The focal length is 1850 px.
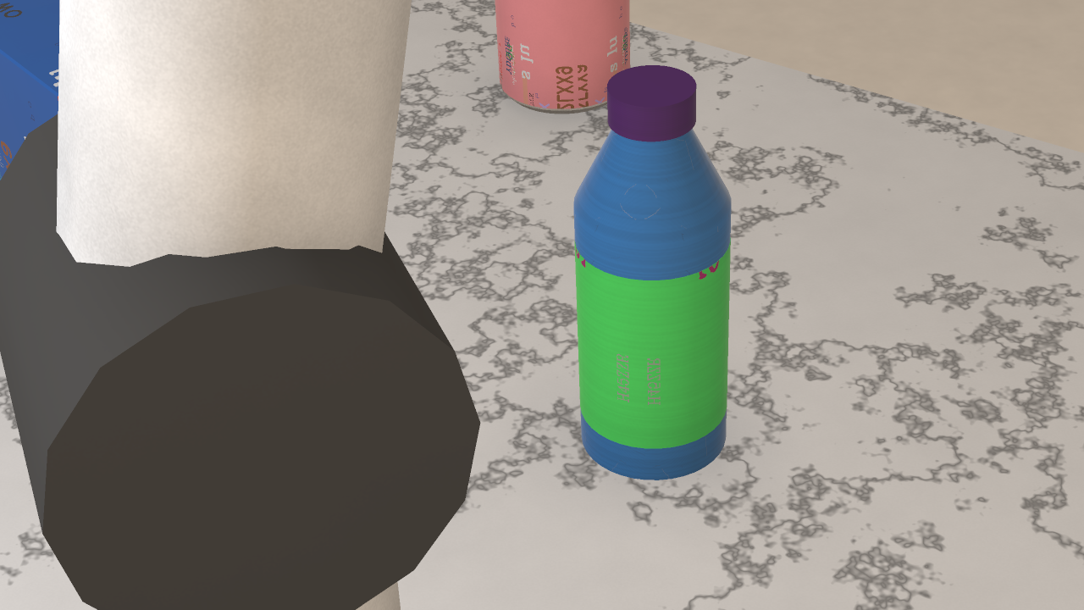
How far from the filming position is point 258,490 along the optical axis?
407 millimetres

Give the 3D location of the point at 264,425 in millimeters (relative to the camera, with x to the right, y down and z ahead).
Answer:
(-60, 26, 399)

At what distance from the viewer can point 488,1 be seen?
102.6 cm

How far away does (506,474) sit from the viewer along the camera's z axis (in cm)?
69.0

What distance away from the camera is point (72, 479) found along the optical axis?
38.8 cm

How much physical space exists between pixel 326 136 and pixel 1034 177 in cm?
53.7

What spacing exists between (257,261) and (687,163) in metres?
0.26

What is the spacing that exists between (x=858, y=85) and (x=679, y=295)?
79.32 inches

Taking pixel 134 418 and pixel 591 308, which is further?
pixel 591 308

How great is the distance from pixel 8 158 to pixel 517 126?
288mm

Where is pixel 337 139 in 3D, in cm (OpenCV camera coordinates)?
(-4.3, -3.5, 39.0)

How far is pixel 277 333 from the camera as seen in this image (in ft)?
1.27

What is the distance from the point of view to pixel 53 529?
15.47 inches

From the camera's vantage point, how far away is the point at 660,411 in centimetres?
66.6

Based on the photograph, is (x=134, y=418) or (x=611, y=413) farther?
(x=611, y=413)

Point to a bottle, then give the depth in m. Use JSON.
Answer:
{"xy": [652, 285], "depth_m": 0.635}

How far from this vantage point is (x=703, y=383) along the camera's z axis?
66.6 cm

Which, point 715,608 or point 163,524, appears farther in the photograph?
point 715,608
